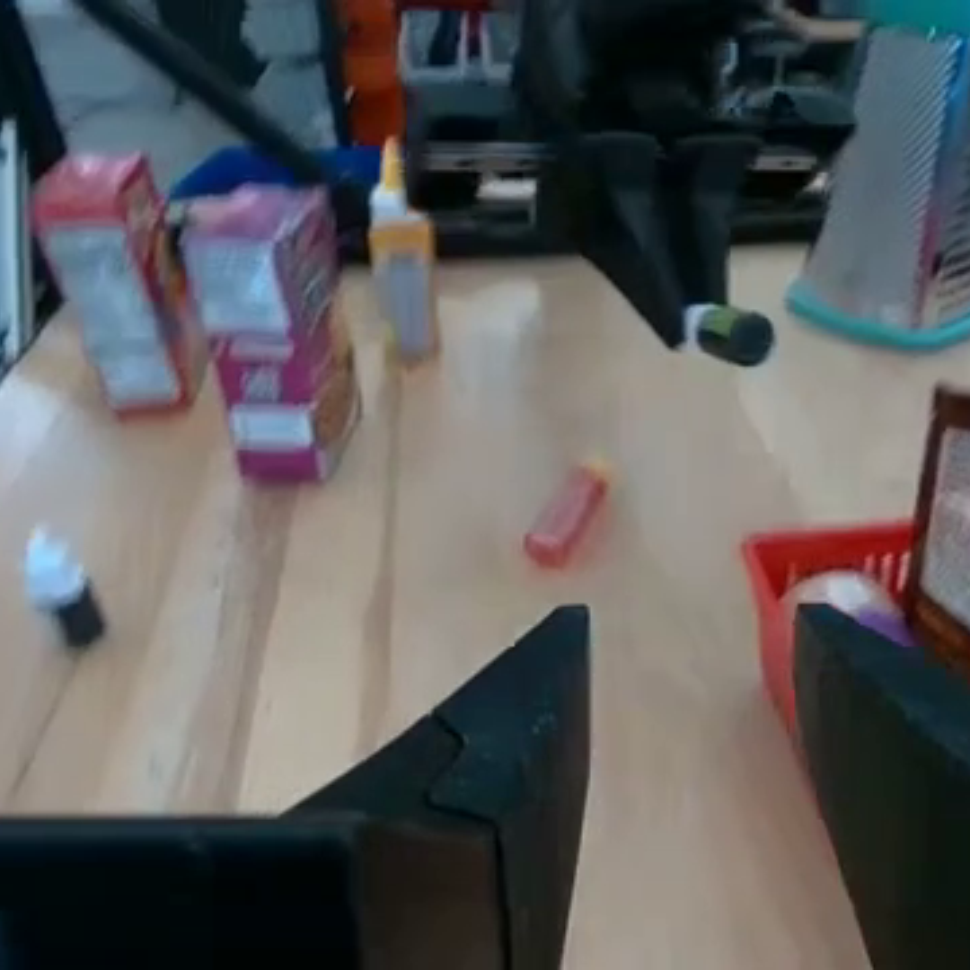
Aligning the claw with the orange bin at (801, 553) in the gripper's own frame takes 0.059 meters right and 0.073 meters down.
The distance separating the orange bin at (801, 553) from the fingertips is 0.206 meters.
